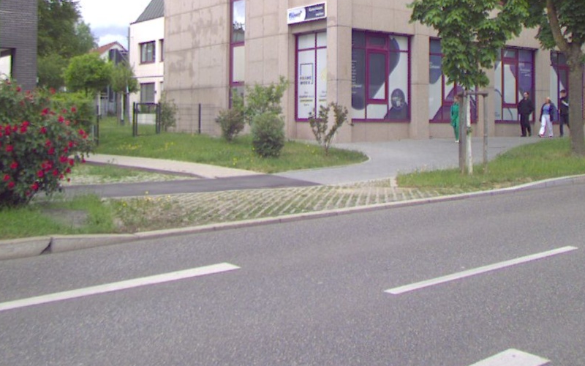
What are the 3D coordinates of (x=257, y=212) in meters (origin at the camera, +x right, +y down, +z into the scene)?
(-0.47, 0.37, 9.66)

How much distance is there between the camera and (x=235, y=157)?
1922 centimetres

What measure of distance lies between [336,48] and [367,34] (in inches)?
67.5

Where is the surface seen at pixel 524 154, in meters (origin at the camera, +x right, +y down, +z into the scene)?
(5.80, -0.72, 18.51)

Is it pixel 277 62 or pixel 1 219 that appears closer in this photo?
pixel 1 219

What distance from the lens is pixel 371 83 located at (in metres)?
24.6

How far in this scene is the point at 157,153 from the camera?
69.6 feet

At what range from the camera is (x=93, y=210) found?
344 inches

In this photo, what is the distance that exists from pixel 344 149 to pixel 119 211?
36.9ft

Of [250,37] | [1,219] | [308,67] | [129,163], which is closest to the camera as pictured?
[1,219]

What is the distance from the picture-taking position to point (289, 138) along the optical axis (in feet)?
72.9

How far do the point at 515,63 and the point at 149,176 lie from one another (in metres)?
19.0

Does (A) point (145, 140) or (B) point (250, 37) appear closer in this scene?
(A) point (145, 140)

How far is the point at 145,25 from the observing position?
192 ft

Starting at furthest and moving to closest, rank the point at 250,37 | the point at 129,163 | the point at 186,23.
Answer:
1. the point at 186,23
2. the point at 250,37
3. the point at 129,163

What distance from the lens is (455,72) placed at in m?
15.0

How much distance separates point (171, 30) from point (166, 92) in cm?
272

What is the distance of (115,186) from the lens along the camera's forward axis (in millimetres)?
13054

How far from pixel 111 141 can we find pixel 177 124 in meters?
3.57

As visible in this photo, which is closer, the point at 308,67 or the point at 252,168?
the point at 252,168

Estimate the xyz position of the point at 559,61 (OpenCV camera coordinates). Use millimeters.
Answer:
(11440, -5028, 31250)

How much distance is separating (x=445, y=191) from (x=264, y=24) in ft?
51.8

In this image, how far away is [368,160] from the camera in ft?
60.3
